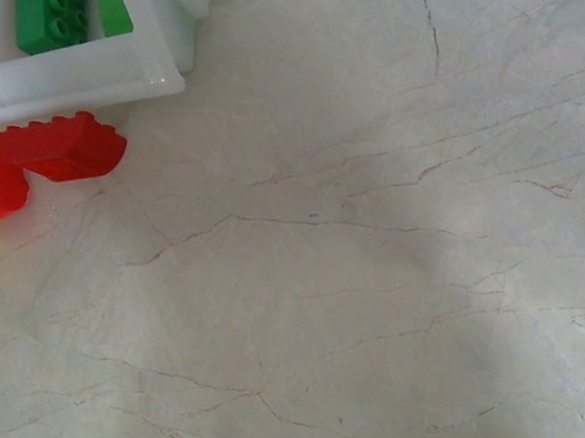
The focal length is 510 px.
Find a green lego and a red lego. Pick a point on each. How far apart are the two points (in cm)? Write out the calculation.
Green lego: pixel (53, 22), depth ≈ 26.3 cm
Red lego: pixel (64, 149), depth ≈ 25.1 cm
Gap in the image plane ≈ 7.1 cm
Depth gap = 26.3 - 25.1 = 1.2 cm
Straight-line distance = √(gap in the image plane² + depth gap²) = √(7.1² + 1.2²) = 7.2 cm
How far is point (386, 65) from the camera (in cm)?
22.9
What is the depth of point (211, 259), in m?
0.25
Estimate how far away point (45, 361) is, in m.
0.28
